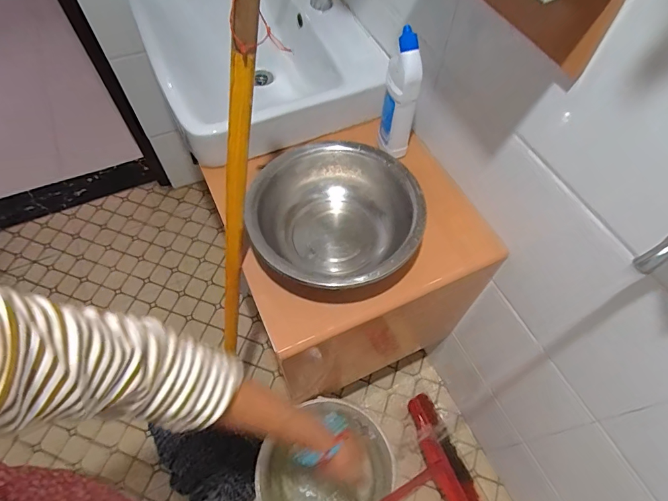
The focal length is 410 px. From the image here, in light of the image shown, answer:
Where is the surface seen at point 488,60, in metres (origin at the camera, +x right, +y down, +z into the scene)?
(0.298, -0.366, 0.782)

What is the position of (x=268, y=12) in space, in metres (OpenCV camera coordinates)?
(-0.170, -0.620, 1.063)

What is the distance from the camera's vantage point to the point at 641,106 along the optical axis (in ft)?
1.453

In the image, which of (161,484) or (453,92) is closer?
(453,92)

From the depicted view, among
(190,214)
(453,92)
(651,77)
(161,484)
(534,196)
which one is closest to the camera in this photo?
(651,77)

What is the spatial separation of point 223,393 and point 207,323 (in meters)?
0.156

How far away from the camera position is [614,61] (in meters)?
0.447

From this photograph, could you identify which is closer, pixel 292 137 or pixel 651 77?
pixel 651 77

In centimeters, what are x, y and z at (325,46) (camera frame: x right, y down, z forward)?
(-2.1, -50.6, 101.3)

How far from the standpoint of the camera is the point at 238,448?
112.6 centimetres

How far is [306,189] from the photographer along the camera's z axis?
2.499 feet

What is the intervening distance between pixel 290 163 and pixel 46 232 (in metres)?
1.301

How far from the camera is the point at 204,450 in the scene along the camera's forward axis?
1121 millimetres

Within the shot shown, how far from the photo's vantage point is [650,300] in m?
0.506

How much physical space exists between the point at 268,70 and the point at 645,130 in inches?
34.22

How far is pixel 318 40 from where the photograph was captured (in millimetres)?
1012

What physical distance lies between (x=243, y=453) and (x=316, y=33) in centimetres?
111.2

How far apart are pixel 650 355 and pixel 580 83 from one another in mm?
365

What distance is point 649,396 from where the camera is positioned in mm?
562

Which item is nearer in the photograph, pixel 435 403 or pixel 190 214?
pixel 435 403

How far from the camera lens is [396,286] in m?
0.699

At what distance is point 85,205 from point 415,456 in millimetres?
1502

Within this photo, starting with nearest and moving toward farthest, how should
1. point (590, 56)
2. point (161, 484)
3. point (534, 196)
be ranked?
point (590, 56) → point (534, 196) → point (161, 484)
